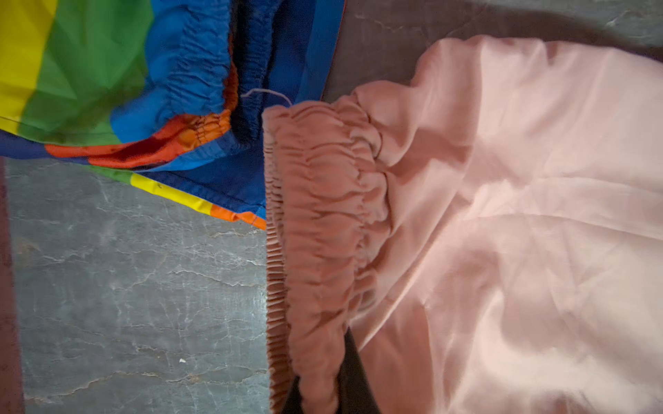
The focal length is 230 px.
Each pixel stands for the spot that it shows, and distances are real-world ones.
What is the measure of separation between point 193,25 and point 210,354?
241mm

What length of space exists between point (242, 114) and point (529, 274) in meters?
0.22

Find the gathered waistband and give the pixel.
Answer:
(316,215)

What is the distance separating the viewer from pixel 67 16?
129 mm

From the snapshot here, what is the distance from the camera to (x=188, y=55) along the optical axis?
122mm

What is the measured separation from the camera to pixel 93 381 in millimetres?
225

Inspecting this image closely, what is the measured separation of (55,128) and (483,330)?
0.29 metres

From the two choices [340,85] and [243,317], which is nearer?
[340,85]

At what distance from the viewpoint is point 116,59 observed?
0.451 ft

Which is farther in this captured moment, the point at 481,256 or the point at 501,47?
the point at 481,256

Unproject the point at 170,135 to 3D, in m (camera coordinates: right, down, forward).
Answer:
(-0.099, -0.041, 0.145)

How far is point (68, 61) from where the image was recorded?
134 millimetres

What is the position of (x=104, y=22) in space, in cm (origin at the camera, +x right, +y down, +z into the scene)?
(-12.8, -9.8, 13.2)

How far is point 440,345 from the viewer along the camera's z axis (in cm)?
15.0

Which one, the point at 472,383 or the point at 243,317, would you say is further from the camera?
the point at 243,317

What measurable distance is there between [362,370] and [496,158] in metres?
0.13

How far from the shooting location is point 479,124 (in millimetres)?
127

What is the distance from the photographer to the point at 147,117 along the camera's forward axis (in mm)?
123
